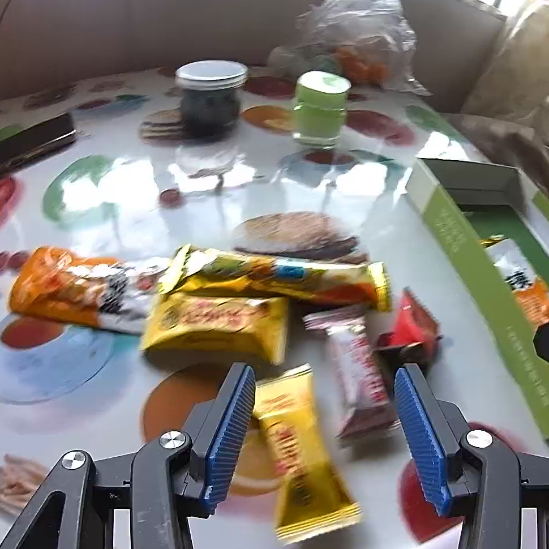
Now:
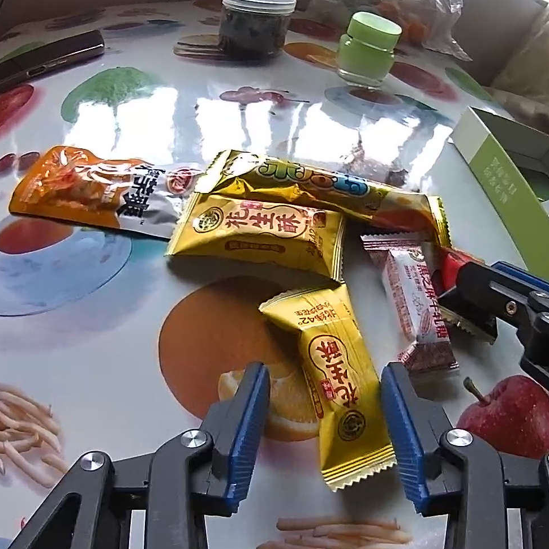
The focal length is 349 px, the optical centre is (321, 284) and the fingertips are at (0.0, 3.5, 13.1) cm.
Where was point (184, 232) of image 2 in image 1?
[152, 330]
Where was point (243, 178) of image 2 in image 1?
[197, 275]
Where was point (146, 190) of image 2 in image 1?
[119, 291]
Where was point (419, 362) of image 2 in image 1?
[359, 424]
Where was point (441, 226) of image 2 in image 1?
[383, 292]
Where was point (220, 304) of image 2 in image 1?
[187, 388]
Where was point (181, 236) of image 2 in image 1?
[149, 333]
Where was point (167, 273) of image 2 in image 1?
[143, 365]
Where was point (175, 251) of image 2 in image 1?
[146, 346]
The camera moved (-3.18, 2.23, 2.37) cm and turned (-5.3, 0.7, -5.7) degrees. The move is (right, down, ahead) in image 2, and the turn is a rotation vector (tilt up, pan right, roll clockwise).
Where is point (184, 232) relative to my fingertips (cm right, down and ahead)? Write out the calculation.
Match in image 1: (152, 330)
Lens distortion: too large to triangulate
Estimated depth ≈ 14.5 cm
Right of the camera ≈ -6.1 cm
Down from the camera ≈ -2.3 cm
Offset = (right, down, depth) − fingertips = (-6.1, -2.3, 14.5) − (0.0, 3.5, 13.1) = (-6.1, -5.8, 1.4) cm
Would closing now pinch that exact spot? no
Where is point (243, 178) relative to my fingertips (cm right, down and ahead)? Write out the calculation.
Match in image 1: (197, 275)
Lens distortion: too large to triangulate
Estimated depth ≈ 15.8 cm
Right of the camera ≈ -3.7 cm
Down from the camera ≈ -5.1 cm
Offset = (right, down, depth) − fingertips = (-3.7, -5.1, 15.8) − (0.0, 3.5, 13.1) = (-3.7, -8.6, 2.7) cm
Would closing now pinch that exact spot? no
